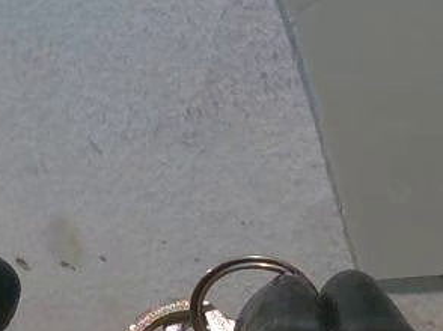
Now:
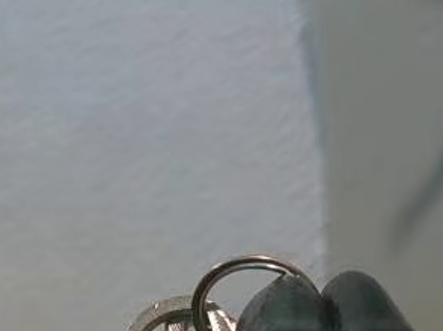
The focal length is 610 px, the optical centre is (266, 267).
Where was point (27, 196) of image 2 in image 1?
out of view
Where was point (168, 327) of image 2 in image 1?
moved
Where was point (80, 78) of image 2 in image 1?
out of view
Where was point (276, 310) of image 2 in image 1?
on the gripper
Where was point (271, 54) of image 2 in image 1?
out of view
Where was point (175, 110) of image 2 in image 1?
out of view
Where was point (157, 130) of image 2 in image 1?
out of view
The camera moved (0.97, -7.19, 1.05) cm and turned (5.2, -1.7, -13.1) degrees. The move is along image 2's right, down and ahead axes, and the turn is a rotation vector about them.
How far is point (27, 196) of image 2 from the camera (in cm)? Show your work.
Same point in image 1: out of view, so can't triangulate
Depth by eye ≈ 23.6 cm
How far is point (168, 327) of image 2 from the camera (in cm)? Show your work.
Same point in image 1: it moved, so can't triangulate
Depth by eye ≈ 11.0 cm
